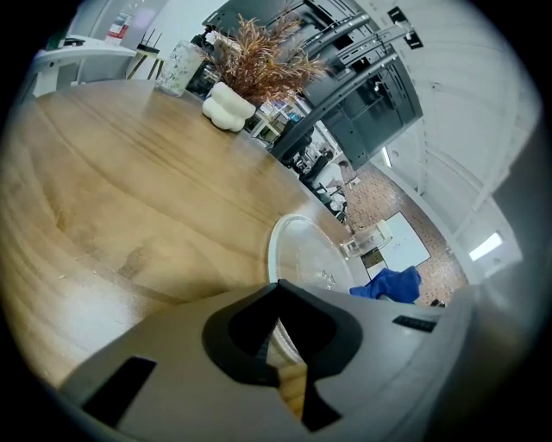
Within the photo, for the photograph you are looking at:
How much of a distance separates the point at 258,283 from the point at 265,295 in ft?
0.096

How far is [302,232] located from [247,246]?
0.118m

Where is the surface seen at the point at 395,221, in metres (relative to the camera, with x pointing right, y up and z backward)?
(2.644, -0.042, -2.339)

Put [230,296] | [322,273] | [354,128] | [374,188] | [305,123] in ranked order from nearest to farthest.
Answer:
[230,296] < [322,273] < [305,123] < [354,128] < [374,188]

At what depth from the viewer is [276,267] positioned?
0.143m

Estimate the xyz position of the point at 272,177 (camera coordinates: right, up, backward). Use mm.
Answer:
(-12, 95, -285)

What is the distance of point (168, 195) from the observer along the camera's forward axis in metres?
0.091

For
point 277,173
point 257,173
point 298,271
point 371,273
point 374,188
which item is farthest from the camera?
point 374,188

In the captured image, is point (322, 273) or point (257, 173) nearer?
point (322, 273)

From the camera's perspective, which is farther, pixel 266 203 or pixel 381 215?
pixel 381 215

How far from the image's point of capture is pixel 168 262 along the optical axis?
0.069 m

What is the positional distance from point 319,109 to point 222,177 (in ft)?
1.686

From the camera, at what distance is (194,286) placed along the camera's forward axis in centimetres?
7.4

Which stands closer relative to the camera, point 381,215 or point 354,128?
point 354,128

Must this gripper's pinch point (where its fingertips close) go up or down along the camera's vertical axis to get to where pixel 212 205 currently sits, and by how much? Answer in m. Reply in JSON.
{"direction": "up", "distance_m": 0.067}

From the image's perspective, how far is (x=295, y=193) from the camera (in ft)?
1.112

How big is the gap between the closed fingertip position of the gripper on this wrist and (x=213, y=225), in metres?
0.082

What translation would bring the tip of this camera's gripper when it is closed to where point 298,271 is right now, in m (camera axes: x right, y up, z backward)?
(0.019, -0.013, -0.047)

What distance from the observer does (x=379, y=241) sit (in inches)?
13.82

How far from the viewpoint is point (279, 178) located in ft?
1.057

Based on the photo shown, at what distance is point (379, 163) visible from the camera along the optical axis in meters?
3.015

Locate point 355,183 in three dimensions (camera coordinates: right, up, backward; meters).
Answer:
(2.279, 1.056, -3.400)

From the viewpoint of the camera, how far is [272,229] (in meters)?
0.176

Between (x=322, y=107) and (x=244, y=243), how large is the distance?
58.2 cm

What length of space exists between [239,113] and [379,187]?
391.1cm

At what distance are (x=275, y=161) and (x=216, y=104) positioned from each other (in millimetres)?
238

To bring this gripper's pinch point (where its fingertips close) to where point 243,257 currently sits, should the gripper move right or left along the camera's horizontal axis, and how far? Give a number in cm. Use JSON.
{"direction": "left", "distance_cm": 4.0}
